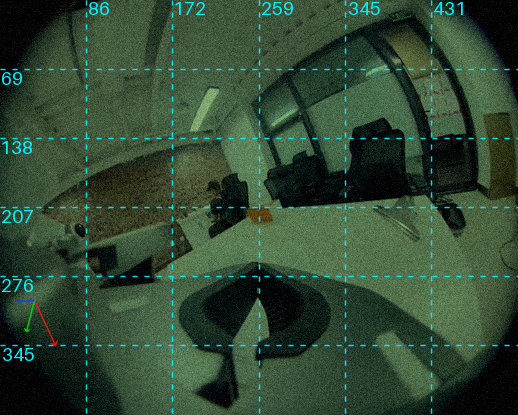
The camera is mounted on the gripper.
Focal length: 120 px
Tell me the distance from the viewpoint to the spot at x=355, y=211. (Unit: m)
approximately 0.32 m
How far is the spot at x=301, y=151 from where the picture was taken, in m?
approximately 2.06 m
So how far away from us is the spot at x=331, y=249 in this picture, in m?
approximately 0.23 m
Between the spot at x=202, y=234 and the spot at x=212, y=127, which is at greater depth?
the spot at x=212, y=127
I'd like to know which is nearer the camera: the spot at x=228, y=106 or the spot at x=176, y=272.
the spot at x=176, y=272
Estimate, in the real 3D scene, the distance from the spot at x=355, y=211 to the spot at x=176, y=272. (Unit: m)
approximately 0.64 m
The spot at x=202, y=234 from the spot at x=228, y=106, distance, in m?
approximately 2.84 m
